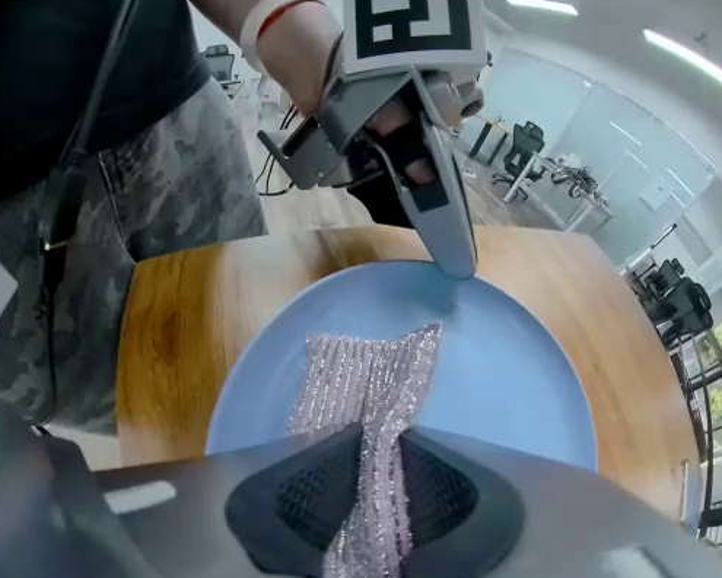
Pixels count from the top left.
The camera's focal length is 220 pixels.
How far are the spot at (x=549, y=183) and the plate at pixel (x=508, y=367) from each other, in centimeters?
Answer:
377.3 centimeters
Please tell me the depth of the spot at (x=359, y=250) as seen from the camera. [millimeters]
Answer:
202 millimeters
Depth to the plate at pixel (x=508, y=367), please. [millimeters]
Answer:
141 millimeters
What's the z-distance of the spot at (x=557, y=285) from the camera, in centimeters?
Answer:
25.2 centimeters
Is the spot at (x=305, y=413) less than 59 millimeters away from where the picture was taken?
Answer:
nope
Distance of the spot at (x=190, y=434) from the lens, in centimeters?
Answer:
8.9 centimeters
